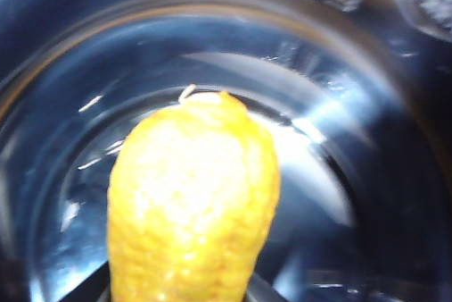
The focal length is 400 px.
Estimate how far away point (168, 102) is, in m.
0.167
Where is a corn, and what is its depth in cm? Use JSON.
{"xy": [189, 246], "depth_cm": 8.4}
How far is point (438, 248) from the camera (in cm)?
14.9
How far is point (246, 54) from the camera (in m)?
0.155
